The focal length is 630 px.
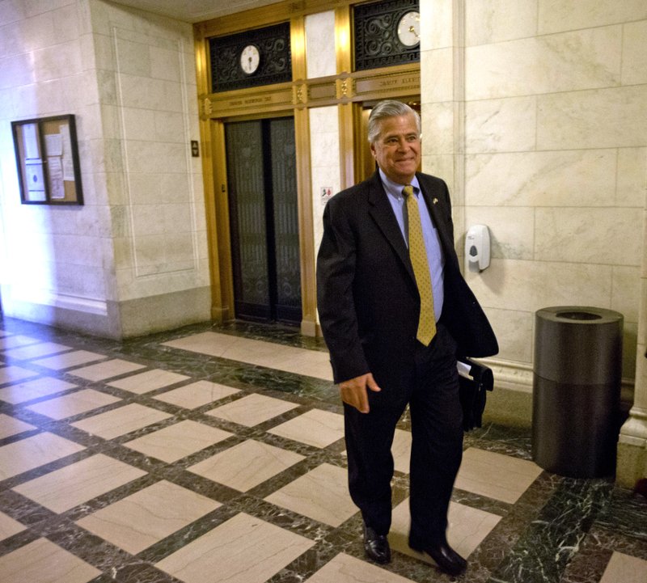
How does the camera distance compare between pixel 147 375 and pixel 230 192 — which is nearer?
pixel 147 375

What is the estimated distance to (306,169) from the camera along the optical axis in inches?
225

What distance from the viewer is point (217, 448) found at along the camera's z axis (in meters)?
3.48

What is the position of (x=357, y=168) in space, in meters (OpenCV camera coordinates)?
(0.30, -1.06, 5.39)

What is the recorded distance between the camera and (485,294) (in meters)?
3.73

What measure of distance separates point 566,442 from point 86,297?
488cm

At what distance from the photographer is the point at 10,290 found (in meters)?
7.21

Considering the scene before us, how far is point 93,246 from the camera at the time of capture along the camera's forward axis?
6105 mm

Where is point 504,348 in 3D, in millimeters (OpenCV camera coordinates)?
(1069, 340, 3715)

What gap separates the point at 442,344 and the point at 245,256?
15.2 feet

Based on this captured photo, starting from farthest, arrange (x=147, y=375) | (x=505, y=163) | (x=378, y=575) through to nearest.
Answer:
(x=147, y=375) > (x=505, y=163) > (x=378, y=575)

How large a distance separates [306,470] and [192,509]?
614mm

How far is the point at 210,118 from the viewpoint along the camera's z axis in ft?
21.2

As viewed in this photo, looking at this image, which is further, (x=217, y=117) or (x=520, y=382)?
(x=217, y=117)

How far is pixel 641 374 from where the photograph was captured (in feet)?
9.39

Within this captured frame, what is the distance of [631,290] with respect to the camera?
3256mm

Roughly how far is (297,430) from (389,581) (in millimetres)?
1510

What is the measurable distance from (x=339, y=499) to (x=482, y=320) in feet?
3.81

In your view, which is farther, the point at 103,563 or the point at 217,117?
the point at 217,117

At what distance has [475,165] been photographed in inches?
144

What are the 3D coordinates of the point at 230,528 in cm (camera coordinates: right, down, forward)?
(-39, 100, 265)

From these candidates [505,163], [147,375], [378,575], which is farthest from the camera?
[147,375]

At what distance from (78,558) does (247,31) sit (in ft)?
16.3
